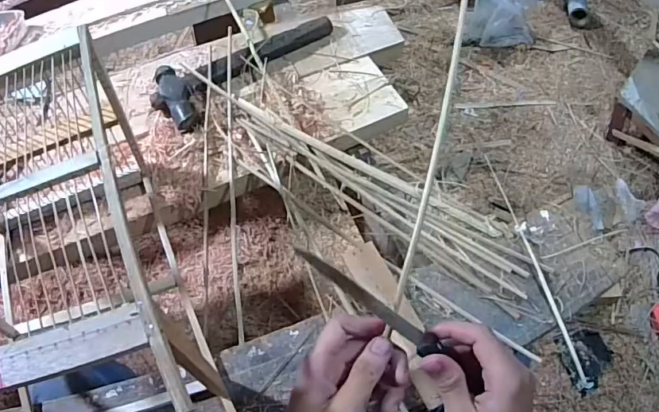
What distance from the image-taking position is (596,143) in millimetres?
1269

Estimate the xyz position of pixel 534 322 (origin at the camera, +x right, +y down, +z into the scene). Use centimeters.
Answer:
(21.3, 12.9, 47.5)

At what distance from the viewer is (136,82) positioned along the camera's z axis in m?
0.63

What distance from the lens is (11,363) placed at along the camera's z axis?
234 millimetres

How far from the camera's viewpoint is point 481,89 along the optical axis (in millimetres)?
1377

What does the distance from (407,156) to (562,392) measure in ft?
2.29

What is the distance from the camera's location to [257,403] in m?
0.43

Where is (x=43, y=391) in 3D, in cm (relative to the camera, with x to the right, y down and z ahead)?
(-31.8, 22.7, 46.2)

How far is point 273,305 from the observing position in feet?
3.06

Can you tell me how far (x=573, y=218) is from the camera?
0.54 meters

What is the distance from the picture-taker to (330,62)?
668 mm

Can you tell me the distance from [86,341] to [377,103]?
48.5 cm

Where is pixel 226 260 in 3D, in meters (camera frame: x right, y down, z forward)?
(-0.205, 0.112, 0.967)

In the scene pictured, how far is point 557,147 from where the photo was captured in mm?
1261
